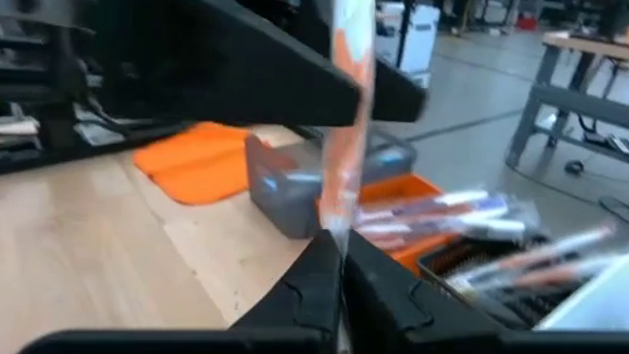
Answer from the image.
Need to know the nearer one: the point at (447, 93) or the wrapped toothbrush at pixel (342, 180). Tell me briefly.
The wrapped toothbrush at pixel (342, 180) is in front.
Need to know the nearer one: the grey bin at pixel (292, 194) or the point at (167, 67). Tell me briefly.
The point at (167, 67) is in front.
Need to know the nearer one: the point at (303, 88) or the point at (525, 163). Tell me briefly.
The point at (303, 88) is in front.
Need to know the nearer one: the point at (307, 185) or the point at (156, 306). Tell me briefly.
The point at (156, 306) is in front.
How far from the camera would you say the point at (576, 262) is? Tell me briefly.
About 0.391 m.
